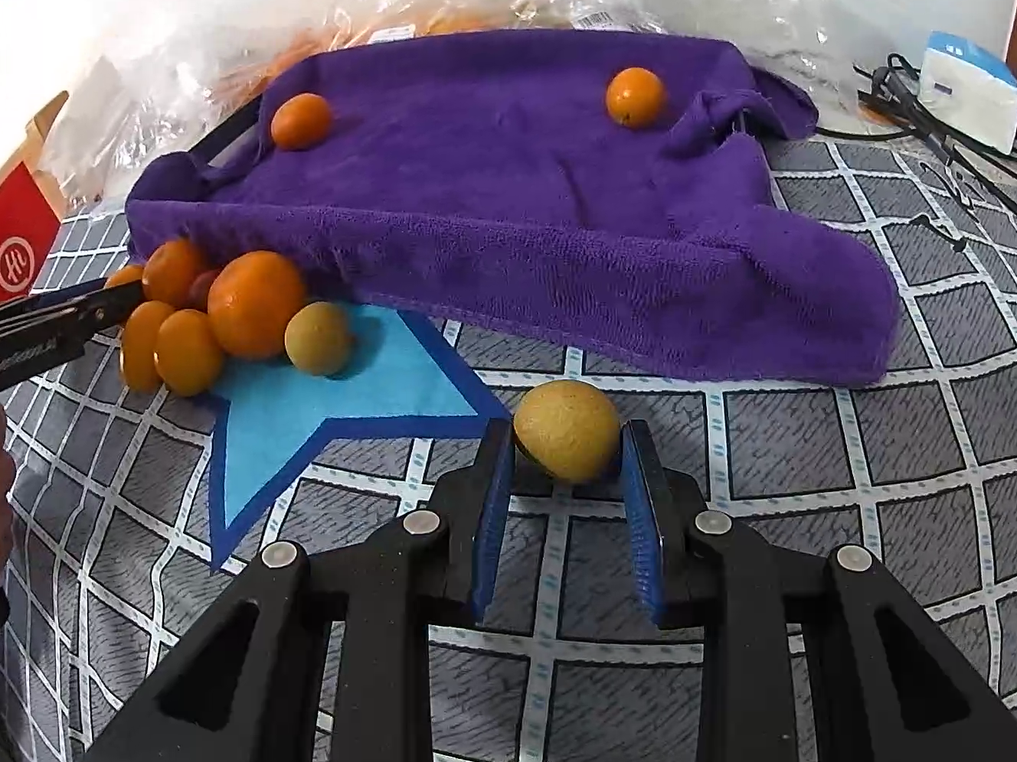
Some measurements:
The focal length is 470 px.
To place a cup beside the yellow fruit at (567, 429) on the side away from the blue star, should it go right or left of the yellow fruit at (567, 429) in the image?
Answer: Right
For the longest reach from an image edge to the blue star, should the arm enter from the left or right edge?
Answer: Right
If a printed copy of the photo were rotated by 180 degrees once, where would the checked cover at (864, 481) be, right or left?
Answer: Left
